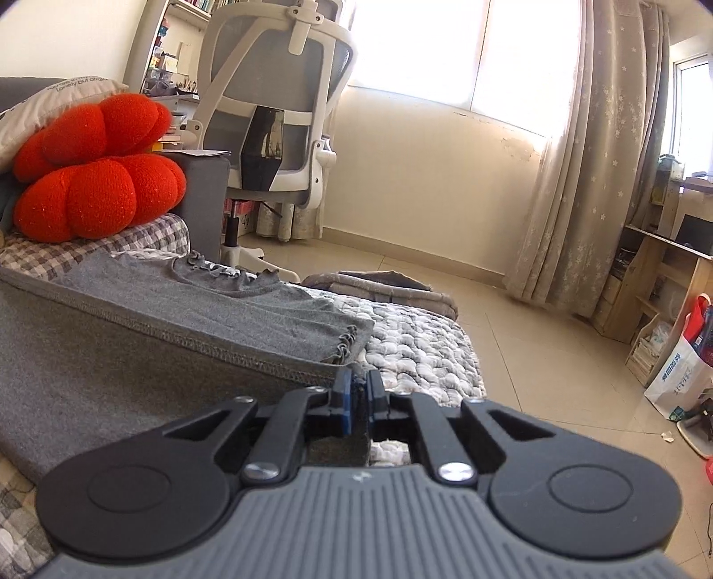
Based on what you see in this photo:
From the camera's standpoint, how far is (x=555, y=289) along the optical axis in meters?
1.833

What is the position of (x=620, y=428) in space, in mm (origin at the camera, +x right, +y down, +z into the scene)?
(970, 493, 862)

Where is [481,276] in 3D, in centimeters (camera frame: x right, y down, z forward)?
(82.7, -12.7, 211.8)

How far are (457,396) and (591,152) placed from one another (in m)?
2.043

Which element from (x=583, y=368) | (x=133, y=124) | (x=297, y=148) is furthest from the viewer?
(x=583, y=368)

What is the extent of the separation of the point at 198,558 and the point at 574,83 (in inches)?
87.86

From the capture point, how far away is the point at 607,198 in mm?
1557

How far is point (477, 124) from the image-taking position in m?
1.825

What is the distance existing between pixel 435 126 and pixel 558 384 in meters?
1.654

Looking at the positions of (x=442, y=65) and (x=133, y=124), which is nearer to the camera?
(x=133, y=124)

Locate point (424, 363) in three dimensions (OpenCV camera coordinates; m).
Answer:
(0.062, 0.064, 0.302)

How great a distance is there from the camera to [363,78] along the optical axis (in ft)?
6.087

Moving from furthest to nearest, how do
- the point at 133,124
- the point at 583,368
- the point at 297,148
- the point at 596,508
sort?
the point at 583,368, the point at 297,148, the point at 133,124, the point at 596,508

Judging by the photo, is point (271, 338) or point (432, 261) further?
point (432, 261)

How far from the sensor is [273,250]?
5.998 ft

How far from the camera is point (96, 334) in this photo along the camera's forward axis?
15.4 centimetres

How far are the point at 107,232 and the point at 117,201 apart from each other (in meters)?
0.057

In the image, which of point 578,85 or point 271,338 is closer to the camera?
point 271,338

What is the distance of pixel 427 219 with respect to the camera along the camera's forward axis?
2.094 m

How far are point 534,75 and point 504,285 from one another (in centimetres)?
147.5

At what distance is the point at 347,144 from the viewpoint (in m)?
2.009

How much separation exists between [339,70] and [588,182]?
158.7 cm

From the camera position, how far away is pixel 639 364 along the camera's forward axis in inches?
49.19
